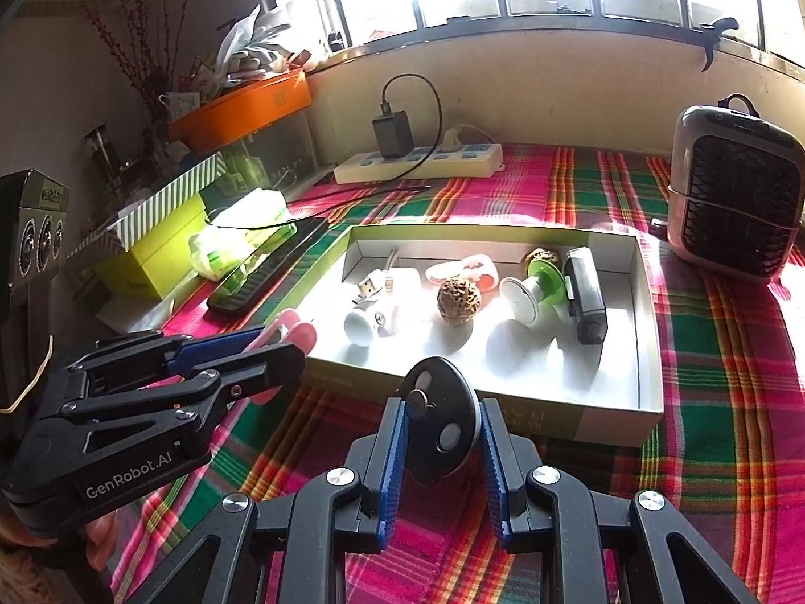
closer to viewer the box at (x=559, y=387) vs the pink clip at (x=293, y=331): The pink clip.
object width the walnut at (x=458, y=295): 2.9 cm.
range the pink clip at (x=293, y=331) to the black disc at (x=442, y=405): 8.2 cm.
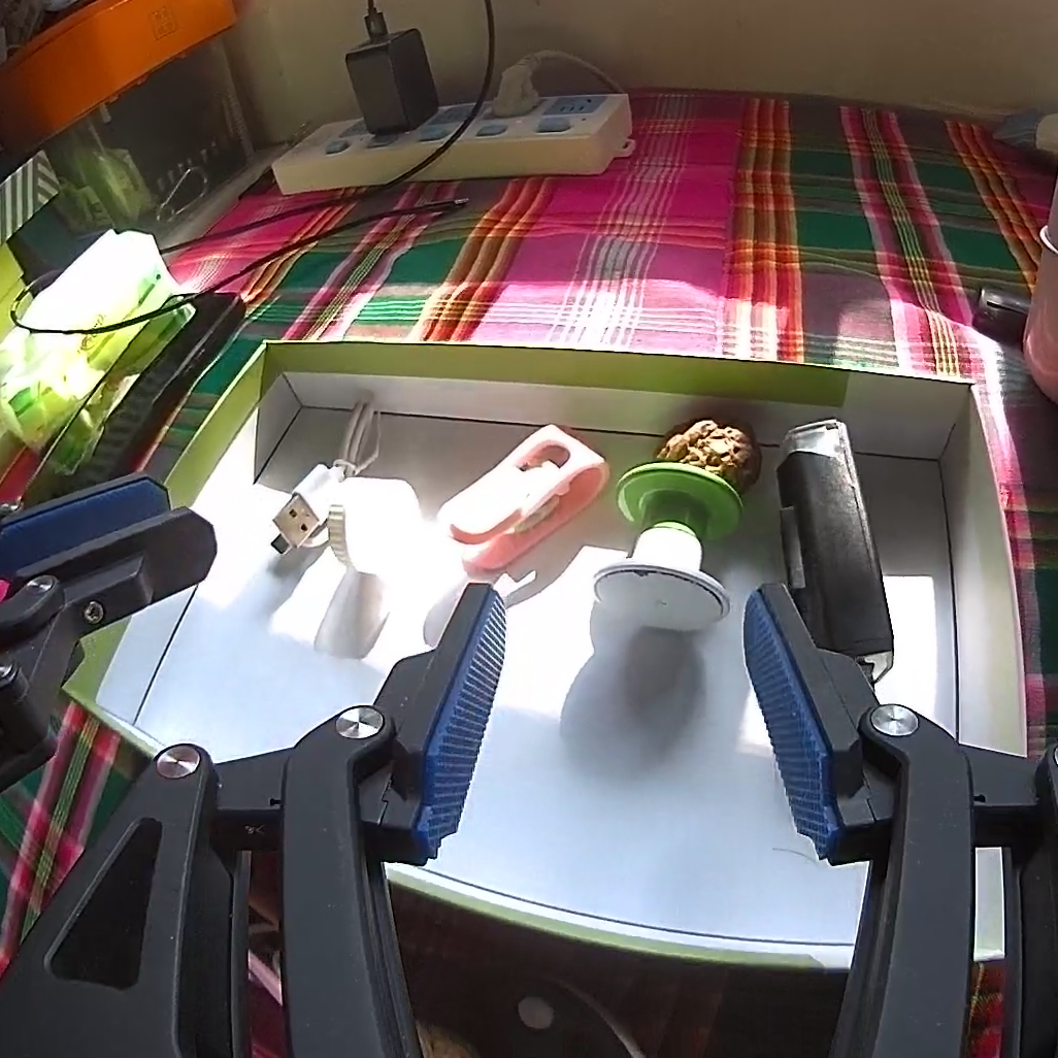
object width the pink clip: 2.5 cm.
